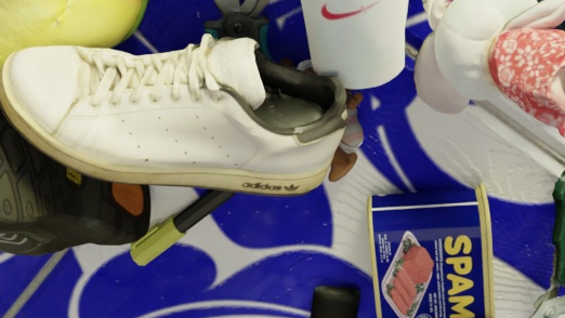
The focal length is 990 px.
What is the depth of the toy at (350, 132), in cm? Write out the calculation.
Edges: (309, 60), (344, 178)
True span ≈ 9.3 cm
Span in pixels = √((344 - 309)² + (178 - 60)²) = 123 px
Depth = focal length × true span / span in pixels = 990 × 9.3 / 123 = 74.9 cm
